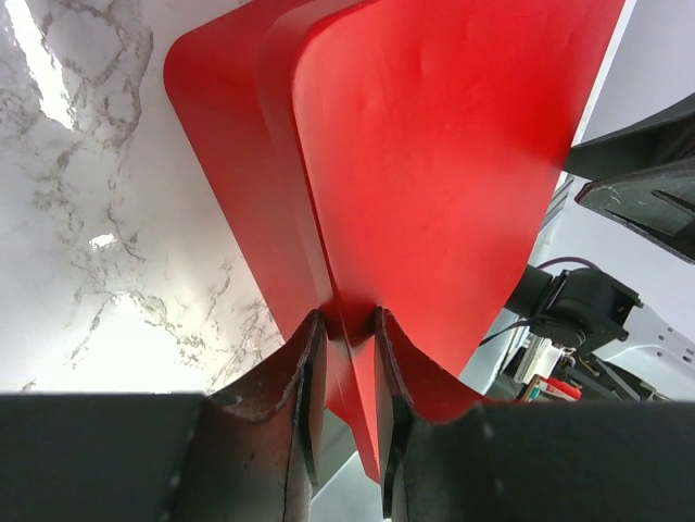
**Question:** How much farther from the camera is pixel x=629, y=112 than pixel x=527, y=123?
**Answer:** Roughly 43.9 centimeters.

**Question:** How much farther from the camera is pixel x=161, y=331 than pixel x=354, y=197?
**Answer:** Roughly 5.9 centimeters.

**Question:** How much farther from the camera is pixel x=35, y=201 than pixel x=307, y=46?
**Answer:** Roughly 3.6 centimeters.

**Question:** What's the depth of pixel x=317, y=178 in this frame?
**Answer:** Roughly 9.4 centimeters from the viewpoint.

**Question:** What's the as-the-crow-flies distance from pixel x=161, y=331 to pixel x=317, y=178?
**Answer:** ~10.9 centimeters

